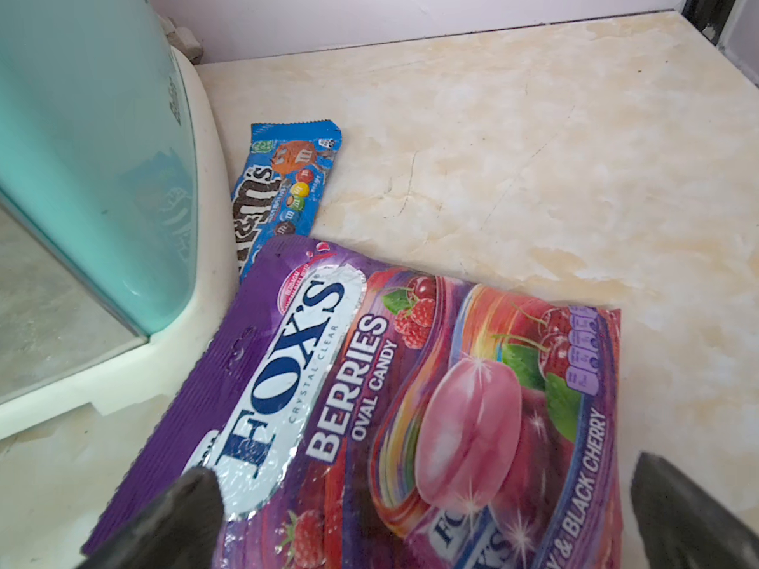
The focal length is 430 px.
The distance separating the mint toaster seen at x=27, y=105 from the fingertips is 0.134 metres.
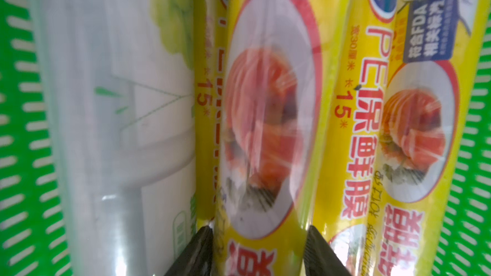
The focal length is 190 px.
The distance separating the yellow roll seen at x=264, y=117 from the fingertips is 0.065 metres.
